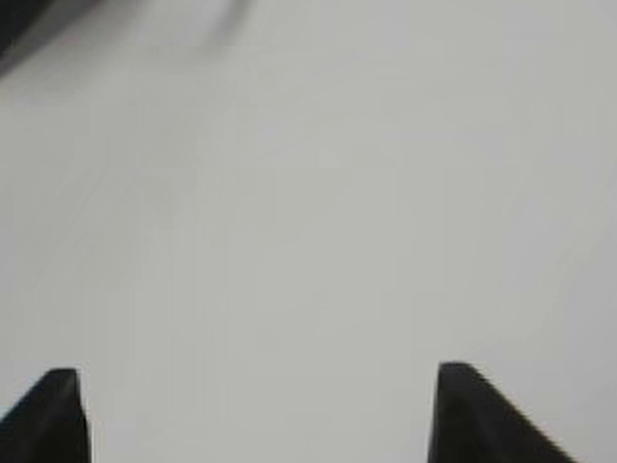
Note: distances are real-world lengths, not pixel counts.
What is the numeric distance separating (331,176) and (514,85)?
0.371 feet

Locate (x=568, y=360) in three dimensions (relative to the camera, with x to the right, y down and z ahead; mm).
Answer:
(106, 53, 390)

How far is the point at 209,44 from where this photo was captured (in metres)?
0.482

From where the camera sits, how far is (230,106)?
0.458 m

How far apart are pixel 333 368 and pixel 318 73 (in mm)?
165

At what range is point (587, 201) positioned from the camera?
0.440m

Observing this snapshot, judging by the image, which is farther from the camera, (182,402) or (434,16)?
(434,16)

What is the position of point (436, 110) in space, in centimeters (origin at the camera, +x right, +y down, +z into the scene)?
(6.3, -6.0, 46.6)

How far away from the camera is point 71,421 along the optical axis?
104 millimetres

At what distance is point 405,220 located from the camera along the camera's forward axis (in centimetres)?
42.5

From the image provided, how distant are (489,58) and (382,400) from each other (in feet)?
0.674

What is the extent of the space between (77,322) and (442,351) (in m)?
0.151

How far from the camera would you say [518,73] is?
48.5cm

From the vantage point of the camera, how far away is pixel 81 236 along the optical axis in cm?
40.7

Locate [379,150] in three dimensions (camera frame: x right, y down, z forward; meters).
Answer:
(0.034, -0.039, 0.449)

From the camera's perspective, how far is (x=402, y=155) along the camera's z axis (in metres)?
0.447

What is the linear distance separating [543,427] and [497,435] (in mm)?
289

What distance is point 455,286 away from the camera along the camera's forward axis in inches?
16.02
